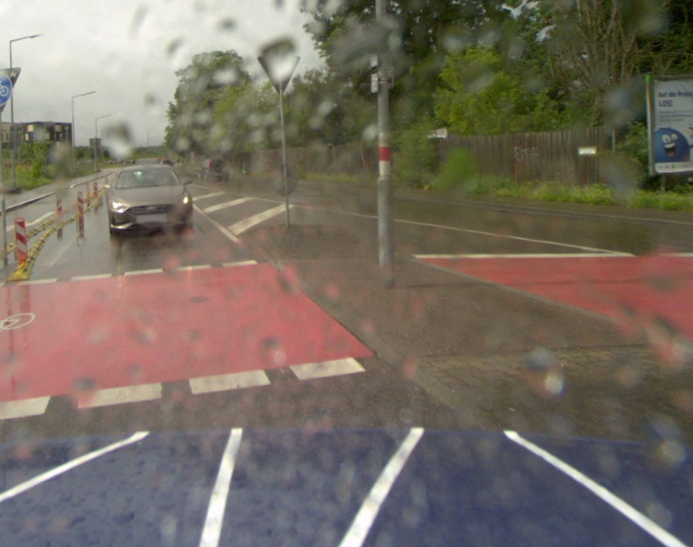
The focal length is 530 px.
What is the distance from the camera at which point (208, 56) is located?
210ft

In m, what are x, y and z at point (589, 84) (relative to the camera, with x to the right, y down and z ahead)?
(7.14, -5.79, 17.19)

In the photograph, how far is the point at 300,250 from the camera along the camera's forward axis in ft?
28.6

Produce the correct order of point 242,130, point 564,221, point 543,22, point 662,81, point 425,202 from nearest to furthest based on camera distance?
point 564,221, point 662,81, point 425,202, point 543,22, point 242,130

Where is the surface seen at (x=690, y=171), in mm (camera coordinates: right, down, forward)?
(8849, -2894, 16096)

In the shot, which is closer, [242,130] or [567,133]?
[567,133]

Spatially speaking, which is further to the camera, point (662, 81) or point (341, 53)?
point (341, 53)

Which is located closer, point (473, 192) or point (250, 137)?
point (473, 192)

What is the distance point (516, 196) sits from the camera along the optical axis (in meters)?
18.4

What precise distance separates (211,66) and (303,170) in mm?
26582

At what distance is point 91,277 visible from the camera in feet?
24.2

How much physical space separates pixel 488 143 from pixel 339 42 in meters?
16.4

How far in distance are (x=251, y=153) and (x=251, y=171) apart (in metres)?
1.72

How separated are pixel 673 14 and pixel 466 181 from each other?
780cm

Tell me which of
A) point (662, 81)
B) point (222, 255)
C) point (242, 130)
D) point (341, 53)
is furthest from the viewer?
point (242, 130)

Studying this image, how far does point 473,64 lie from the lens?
2406cm

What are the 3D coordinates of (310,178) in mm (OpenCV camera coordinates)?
(-2466, -5973, 33434)

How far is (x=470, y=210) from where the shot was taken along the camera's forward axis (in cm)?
1683

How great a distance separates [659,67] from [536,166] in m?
4.25

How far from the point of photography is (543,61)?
2116 centimetres

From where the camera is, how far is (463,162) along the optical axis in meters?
21.3

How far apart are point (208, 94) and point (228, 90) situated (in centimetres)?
349

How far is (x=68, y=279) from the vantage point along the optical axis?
23.7 feet
